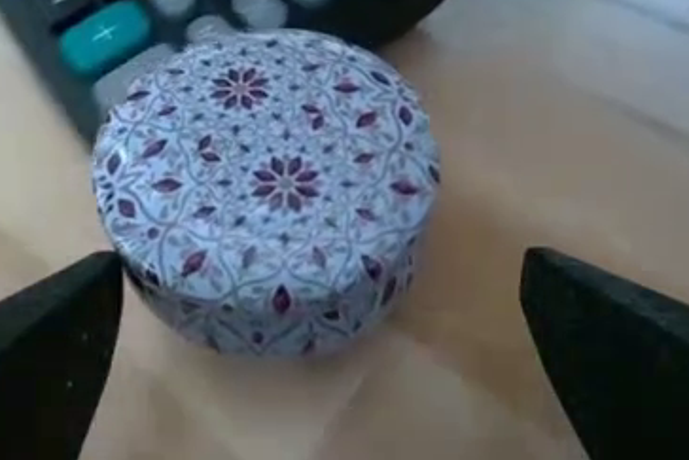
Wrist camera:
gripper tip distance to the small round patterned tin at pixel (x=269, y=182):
23 mm
